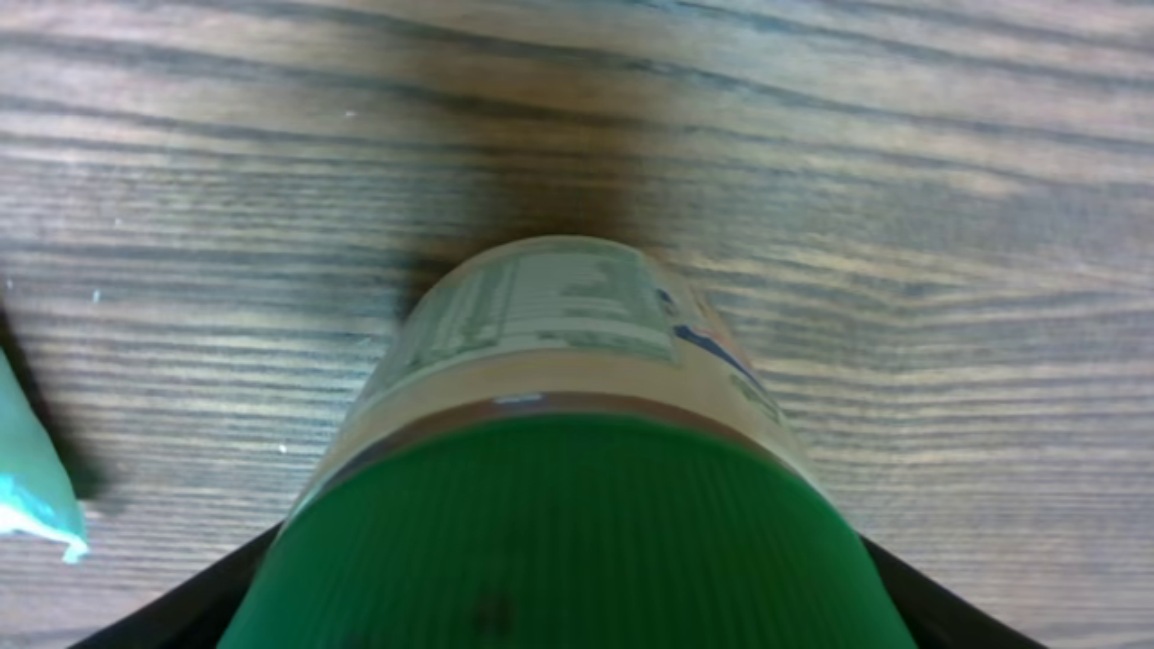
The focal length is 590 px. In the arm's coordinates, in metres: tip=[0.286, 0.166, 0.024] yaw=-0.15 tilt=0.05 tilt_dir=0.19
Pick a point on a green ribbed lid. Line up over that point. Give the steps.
Green ribbed lid: pixel (554, 530)
Going straight down, the gripper lands at: (565, 428)
Gap right in the image ≈ -0.003 m
Gap up in the image ≈ 0.033 m (measured parallel to the ground, though from here the point appears below the landing spot)
Image right, in the arm's axes = (cos(yaw), sin(yaw)) = (cos(-0.15), sin(-0.15)) = (0.989, -0.149)
Image up, in the arm's axes = (-sin(yaw), cos(yaw)) = (0.149, 0.989)
Move = gap right × image right + gap up × image up = -0.003 × (0.989, -0.149) + 0.033 × (0.149, 0.989) = (0.002, 0.033) m
Target = tip + move = (0.286, 0.166) + (0.002, 0.033) = (0.288, 0.199) m
Distance to move = √(0.002² + 0.033²) = 0.033 m
Lined up already (within 0.02 m)? 0.033 ≥ 0.02, so no
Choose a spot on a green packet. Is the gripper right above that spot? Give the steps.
Green packet: pixel (38, 498)
Going straight down, the gripper lands at: (565, 428)
Gap right in the image ≈ -0.103 m
Gap up in the image ≈ -0.007 m
Image right, in the arm's axes = (cos(yaw), sin(yaw)) = (cos(-0.15), sin(-0.15)) = (0.989, -0.149)
Image up, in the arm's axes = (-sin(yaw), cos(yaw)) = (0.149, 0.989)
Move = gap right × image right + gap up × image up = -0.103 × (0.989, -0.149) + (-0.007) × (0.149, 0.989) = (-0.103, 0.008) m
Target = tip + move = (0.286, 0.166) + (-0.103, 0.008) = (0.183, 0.174) m
Distance to move = √((-0.103)² + 0.008²) = 0.103 m
Lined up (within 0.02 m)? 0.103 ≥ 0.02, so no
